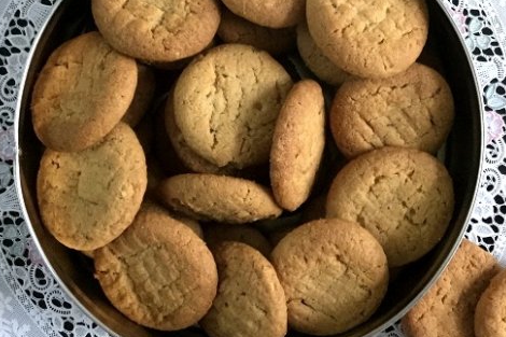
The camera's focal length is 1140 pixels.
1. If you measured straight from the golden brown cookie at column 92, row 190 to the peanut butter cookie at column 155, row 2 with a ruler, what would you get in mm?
about 79 mm
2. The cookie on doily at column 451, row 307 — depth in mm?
about 472 mm
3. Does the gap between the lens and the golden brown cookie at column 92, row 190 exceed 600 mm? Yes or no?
no
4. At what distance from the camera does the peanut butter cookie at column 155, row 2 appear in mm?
about 459 mm
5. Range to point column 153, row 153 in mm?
about 480 mm
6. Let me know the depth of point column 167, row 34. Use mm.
about 453 mm
